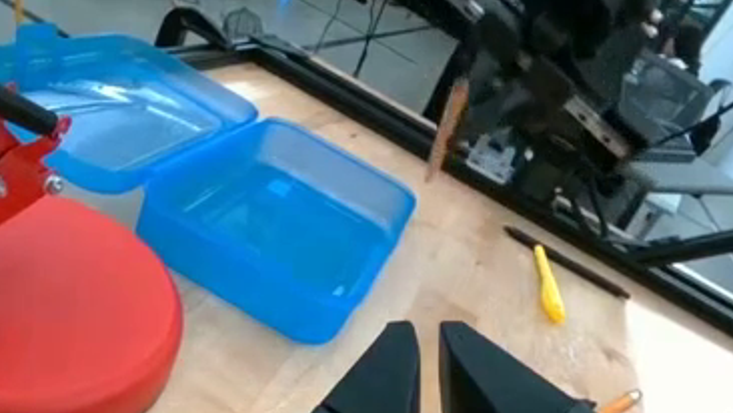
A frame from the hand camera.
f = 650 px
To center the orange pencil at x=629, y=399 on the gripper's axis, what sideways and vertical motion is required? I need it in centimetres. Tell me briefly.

Shift 18.6 centimetres right and 22.6 centimetres down.

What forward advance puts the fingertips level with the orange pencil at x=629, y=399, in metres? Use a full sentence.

The forward offset of the orange pencil at x=629, y=399 from the gripper's fingertips along the gripper's pointing direction is 0.309 metres.

